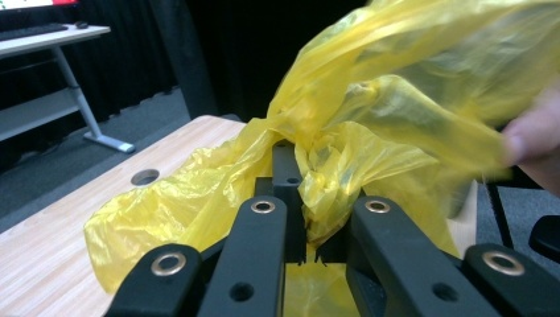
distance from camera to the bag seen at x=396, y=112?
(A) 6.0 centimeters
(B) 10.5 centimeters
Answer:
B
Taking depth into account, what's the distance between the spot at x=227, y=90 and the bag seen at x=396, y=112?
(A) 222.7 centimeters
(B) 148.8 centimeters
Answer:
B
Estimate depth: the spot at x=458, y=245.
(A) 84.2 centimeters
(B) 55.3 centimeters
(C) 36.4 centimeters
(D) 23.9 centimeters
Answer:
C
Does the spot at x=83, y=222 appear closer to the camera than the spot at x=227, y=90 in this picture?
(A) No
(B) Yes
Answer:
B
